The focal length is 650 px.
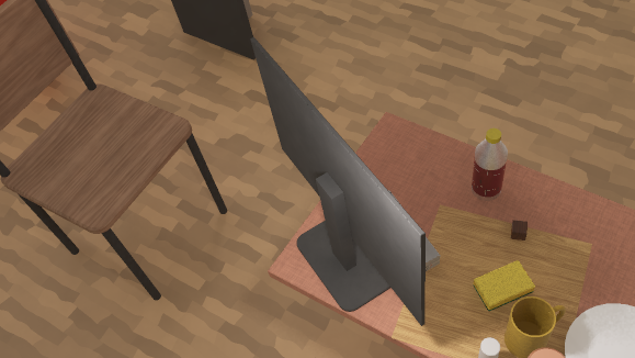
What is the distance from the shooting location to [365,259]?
137.5 cm

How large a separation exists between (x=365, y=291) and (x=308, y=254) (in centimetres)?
15.5

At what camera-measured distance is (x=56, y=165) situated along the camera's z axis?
6.437 feet

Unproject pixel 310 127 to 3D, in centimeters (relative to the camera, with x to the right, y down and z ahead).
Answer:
(-1.1, -8.8, 113.3)

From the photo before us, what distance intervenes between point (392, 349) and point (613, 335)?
851 millimetres

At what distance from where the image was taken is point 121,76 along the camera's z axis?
2.841 metres

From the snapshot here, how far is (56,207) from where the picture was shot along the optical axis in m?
1.869

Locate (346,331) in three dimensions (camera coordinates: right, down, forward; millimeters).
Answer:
(90, 474, 2014)

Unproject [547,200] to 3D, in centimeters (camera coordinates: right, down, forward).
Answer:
(50.7, 4.7, 141.0)

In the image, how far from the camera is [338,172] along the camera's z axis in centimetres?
112.4

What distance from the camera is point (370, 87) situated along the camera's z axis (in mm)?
2612

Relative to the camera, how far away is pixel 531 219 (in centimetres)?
138.8

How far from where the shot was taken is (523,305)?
3.913ft

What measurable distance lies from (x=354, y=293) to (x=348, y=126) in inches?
49.33

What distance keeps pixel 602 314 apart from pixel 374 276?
454 millimetres

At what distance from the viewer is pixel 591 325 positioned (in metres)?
1.219
